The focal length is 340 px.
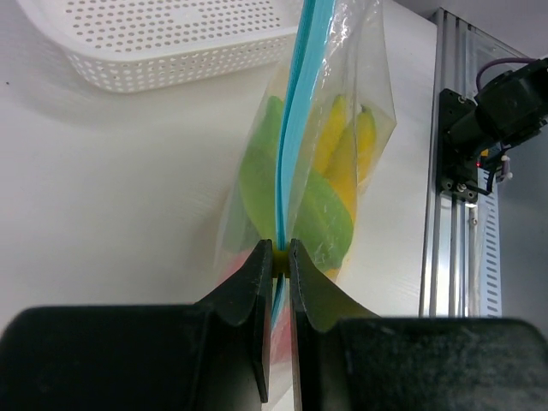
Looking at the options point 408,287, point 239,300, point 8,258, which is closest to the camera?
point 239,300

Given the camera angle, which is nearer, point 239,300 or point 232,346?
point 232,346

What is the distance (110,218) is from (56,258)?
0.057 m

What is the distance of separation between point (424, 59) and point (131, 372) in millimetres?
674

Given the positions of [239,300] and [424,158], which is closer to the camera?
[239,300]

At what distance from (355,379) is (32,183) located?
0.373m

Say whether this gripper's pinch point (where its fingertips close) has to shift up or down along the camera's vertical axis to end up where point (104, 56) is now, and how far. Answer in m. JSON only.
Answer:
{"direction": "up", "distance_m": 0.149}

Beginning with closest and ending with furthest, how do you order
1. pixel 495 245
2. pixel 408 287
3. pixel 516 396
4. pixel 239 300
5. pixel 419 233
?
pixel 516 396 → pixel 239 300 → pixel 408 287 → pixel 419 233 → pixel 495 245

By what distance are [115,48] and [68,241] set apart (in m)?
0.228

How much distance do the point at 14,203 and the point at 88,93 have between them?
137 millimetres

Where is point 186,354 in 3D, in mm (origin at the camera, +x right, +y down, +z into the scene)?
(-9, 14, 32)

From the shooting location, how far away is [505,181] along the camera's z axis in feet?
1.803

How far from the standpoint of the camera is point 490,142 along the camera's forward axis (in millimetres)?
474

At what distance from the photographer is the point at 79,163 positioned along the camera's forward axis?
1.094ft

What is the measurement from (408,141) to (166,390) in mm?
529

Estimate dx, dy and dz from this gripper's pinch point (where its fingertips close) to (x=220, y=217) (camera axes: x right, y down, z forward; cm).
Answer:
(-6.4, -0.7, 21.5)

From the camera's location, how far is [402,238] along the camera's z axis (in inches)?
17.37

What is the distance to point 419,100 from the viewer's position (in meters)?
0.543

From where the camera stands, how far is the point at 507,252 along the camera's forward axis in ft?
1.632

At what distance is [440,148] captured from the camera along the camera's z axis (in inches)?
20.23

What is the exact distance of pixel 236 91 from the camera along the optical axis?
0.426 m

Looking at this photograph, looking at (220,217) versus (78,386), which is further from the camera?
(220,217)

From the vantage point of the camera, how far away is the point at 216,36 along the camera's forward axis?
44.0cm

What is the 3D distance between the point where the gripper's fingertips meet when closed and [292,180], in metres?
0.033

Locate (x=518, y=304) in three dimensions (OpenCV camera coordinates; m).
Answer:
(0.343, 0.140, 0.472)

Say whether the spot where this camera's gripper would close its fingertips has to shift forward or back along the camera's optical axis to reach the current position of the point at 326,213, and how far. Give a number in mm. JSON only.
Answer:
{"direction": "forward", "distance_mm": 61}

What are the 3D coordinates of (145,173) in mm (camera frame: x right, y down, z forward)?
(-141, -35, 353)
